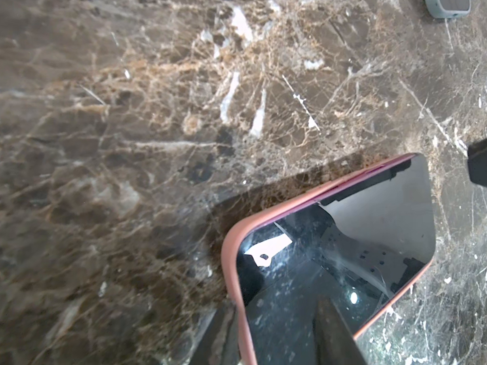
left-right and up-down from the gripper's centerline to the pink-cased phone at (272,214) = left: 0mm / up: 20mm
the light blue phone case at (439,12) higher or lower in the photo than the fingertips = higher
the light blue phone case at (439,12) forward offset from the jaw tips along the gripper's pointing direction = 203mm
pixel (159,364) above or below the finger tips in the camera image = below
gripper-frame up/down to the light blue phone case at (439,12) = up: 90mm
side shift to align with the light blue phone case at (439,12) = right: 146mm
